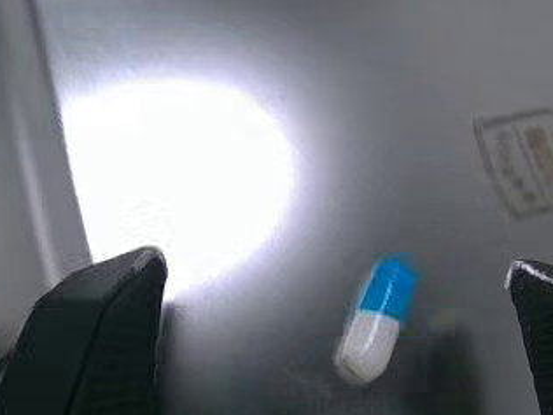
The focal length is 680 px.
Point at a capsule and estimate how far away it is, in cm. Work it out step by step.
Position in the image: (363, 356)
Edge pixels: (352, 382), (400, 260)
Size in pixels = √((400 − 352)² + (382 − 260)²) = 131 px
True size ≈ 2.2 cm
Distance = focal length × true size / size in pixels = 680 × 2.2 / 131 = 11.4 cm
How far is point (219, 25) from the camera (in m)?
0.13
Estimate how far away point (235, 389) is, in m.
0.11
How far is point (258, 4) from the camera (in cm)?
13.4
